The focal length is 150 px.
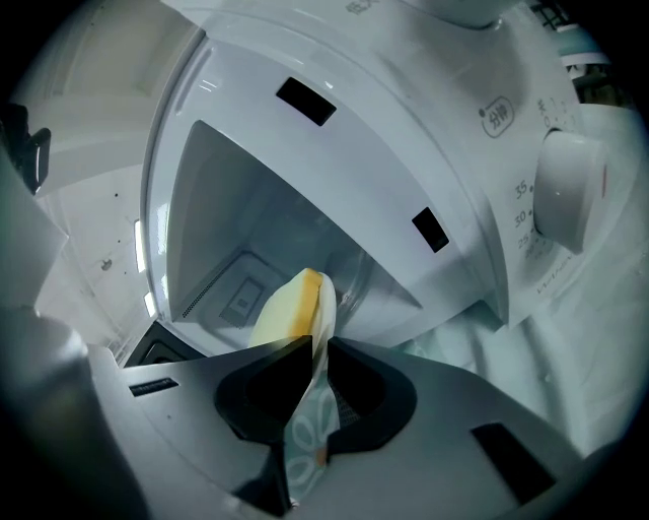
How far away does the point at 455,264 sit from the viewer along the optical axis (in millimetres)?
70

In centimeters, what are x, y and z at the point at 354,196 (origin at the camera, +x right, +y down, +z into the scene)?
(1.3, -2.7, 6.1)

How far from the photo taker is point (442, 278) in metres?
0.08

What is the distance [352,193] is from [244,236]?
343mm

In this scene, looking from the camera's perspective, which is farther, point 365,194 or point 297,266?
point 297,266

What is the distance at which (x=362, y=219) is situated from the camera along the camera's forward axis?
0.07 m

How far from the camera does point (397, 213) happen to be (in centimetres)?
6.3

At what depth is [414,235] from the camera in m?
0.07

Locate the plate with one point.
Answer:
(309, 427)

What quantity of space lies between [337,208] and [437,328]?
0.445 feet

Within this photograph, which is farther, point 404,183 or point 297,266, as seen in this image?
point 297,266

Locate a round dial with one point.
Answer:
(568, 189)

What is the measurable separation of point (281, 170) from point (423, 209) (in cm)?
6.4

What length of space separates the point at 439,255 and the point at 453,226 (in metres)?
0.02

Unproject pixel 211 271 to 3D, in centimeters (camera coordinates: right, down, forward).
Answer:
(-22.9, 2.4, 27.4)

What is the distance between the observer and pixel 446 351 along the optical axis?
9.3 cm

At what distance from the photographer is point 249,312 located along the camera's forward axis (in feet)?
1.04

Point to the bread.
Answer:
(289, 306)

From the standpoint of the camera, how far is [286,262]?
0.41m

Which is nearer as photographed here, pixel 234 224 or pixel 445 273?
pixel 445 273
